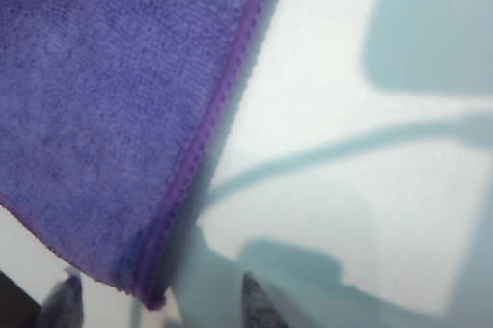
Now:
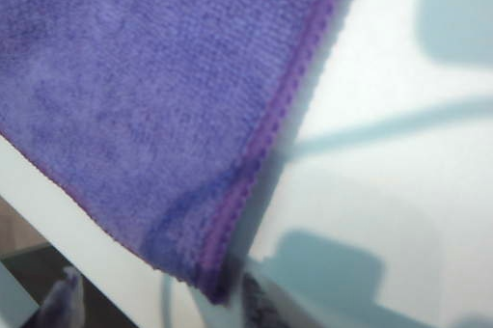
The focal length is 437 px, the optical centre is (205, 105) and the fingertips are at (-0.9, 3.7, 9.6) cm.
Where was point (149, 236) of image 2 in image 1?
[91, 250]
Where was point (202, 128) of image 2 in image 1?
[140, 149]
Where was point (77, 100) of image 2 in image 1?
[24, 125]
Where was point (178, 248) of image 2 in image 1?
[117, 258]
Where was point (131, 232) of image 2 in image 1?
[74, 247]
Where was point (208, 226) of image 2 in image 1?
[145, 236]
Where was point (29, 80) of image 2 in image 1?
out of view
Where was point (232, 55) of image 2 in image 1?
[167, 85]
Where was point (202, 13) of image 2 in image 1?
[141, 47]
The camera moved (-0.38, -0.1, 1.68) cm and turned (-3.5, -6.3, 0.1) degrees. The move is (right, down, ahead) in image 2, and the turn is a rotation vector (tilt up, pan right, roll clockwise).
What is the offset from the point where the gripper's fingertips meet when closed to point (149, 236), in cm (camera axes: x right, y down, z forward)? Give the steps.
Match in image 1: (91, 250)
Lens distortion: small
Without the rotation = (91, 250) rotated by (3.5, 6.3, -0.1) degrees = (143, 218)
Disparity in y = 218 − 236 = -18 px
Pixels from centre = 218 − 105 = 113 px
Depth = (focal length × move down − pixels from centre × move ahead) / disparity = (437 × (-0.1) − 113 × 1.68) / (-18) = (-43.7 − 189.84) / (-18) = -233.54 / (-18) = 13.0 cm
Right of the camera = (x − centre x) × depth / focal length = (149 − 205) × 13.0 / 437 = -1.7 cm
Down from the camera = (y − centre y) × depth / focal length = (236 − 105) × 13.0 / 437 = 3.9 cm
Offset = (right, down, depth) − fingertips = (-1.7, 3.9, 13.0) − (-0.9, 3.7, 9.6) = (-0.8, 0.2, 3.4) cm
If I closed now, would that point be between the fingertips? no
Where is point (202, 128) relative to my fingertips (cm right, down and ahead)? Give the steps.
Match in image 1: (140, 149)
Lens distortion: small
Without the rotation = (140, 149) rotated by (3.5, 6.3, -0.1) degrees = (189, 122)
Disparity in x = 189 − 202 = -13 px
Pixels from centre = 189 − 205 = -16 px
Depth = (focal length × move right − pixels from centre × move ahead) / disparity = (437 × (-0.38) − (-16) × 1.68) / (-13) = (-166.06 − (-26.88)) / (-13) = -139.18 / (-13) = 10.7 cm
Right of the camera = (x − centre x) × depth / focal length = (202 − 205) × 10.7 / 437 = -0.1 cm
Down from the camera = (y − centre y) × depth / focal length = (128 − 105) × 10.7 / 437 = 0.6 cm
Offset = (right, down, depth) − fingertips = (-0.1, 0.6, 10.7) − (-0.9, 3.7, 9.6) = (0.8, -3.1, 1.1) cm
If I closed now, would that point be between the fingertips? no
